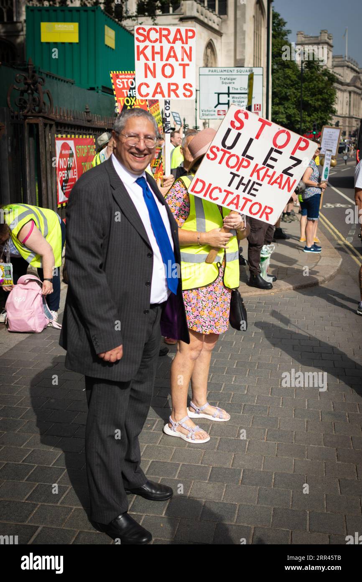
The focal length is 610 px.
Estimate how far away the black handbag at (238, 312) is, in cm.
428.5
